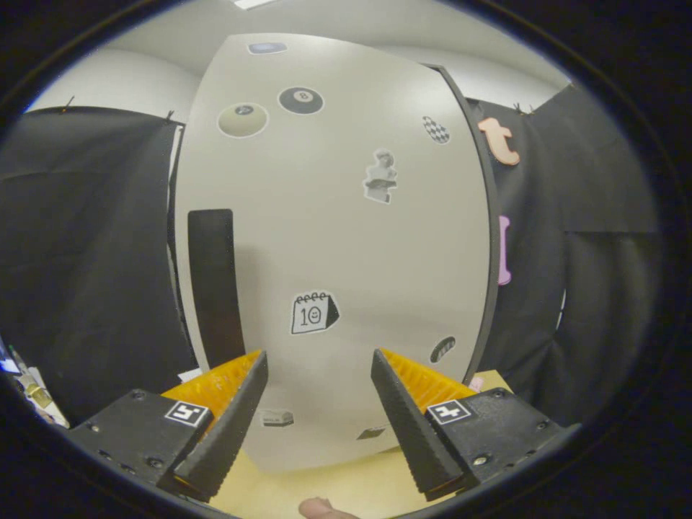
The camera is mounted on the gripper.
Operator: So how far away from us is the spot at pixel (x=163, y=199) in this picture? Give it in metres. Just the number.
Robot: 0.814
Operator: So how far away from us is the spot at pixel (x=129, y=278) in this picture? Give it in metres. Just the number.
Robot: 0.662
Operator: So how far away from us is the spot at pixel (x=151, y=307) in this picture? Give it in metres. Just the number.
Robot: 0.745
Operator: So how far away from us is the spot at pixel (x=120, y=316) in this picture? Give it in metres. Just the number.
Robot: 0.596
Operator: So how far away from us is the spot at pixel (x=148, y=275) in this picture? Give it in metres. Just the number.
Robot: 0.750
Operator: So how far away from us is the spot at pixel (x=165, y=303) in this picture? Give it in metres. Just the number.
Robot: 0.815
